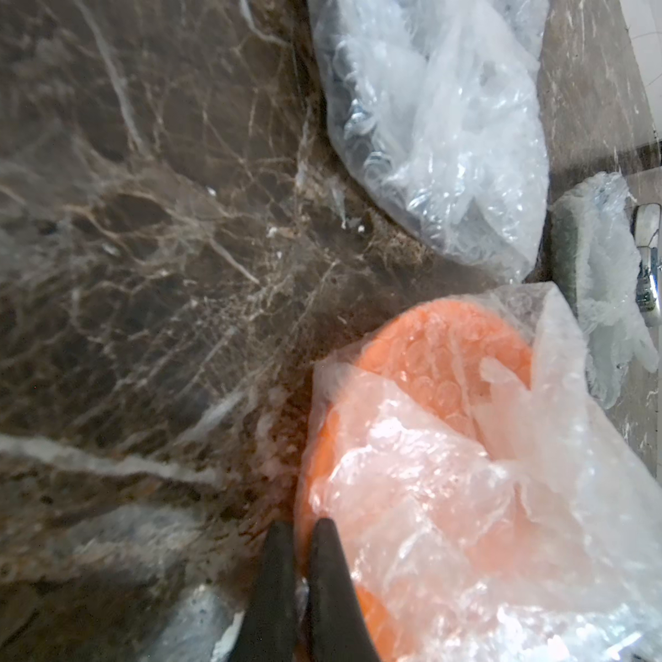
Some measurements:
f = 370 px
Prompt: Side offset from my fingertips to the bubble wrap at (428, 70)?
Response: Right 4.1 cm.

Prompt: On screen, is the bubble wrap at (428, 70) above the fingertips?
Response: Yes.

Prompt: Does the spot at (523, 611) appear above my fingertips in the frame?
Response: No.

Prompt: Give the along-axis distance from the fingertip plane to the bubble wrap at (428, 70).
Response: Approximately 7.5 cm.

